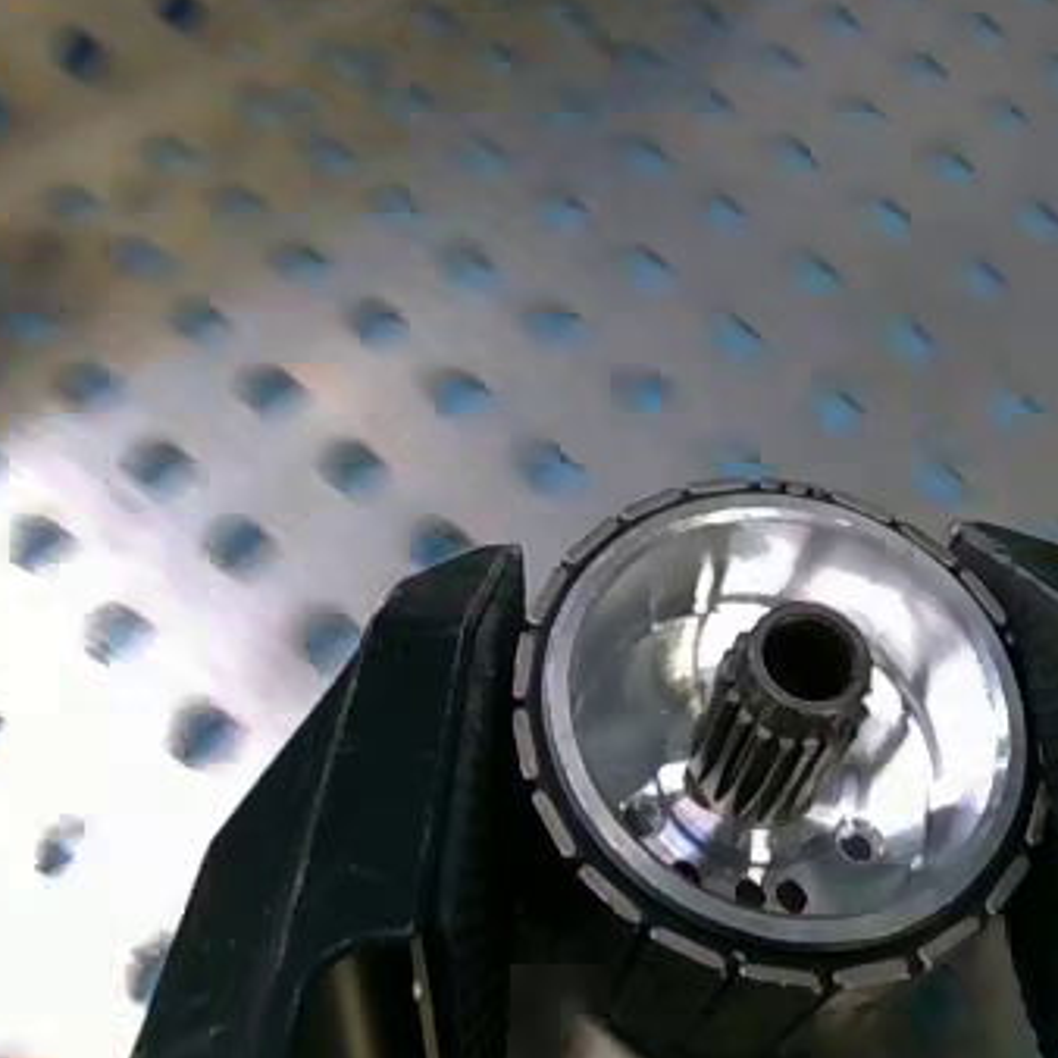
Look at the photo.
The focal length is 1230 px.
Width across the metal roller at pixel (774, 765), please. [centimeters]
Around 3.4 centimeters.
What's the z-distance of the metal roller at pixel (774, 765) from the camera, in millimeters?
Around 83 millimeters.
